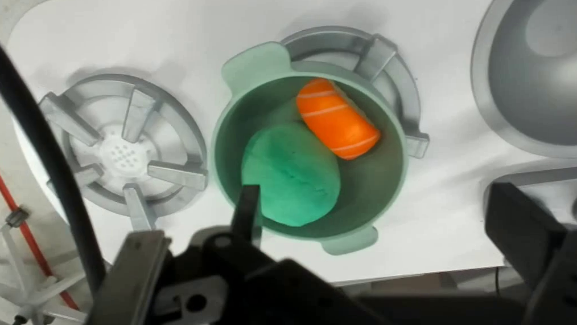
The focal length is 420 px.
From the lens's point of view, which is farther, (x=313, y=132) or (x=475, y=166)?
(x=475, y=166)

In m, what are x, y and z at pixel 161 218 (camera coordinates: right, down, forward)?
(-0.115, 0.051, 0.382)

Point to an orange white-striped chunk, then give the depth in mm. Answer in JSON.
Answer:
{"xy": [339, 122], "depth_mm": 247}

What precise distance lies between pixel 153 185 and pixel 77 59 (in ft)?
0.374

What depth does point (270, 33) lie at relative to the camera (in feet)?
0.947

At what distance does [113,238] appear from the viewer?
40.5cm

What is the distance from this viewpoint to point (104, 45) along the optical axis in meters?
0.310

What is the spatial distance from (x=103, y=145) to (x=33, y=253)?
5.791 feet

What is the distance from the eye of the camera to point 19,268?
168.4 cm

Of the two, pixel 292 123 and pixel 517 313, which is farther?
pixel 292 123

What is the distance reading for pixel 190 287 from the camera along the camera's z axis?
10.1 centimetres

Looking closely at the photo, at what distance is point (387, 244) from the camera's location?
0.371m

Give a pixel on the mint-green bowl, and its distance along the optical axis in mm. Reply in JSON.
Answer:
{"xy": [364, 190], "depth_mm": 281}

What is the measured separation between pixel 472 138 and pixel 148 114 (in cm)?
24.1

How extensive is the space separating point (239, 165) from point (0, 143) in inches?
63.50

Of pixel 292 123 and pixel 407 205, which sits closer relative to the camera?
pixel 292 123

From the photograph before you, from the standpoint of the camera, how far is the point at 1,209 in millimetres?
1687

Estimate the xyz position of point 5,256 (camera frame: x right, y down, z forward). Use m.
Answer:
(-1.201, 0.400, 1.819)

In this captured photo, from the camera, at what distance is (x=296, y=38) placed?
11.00 inches
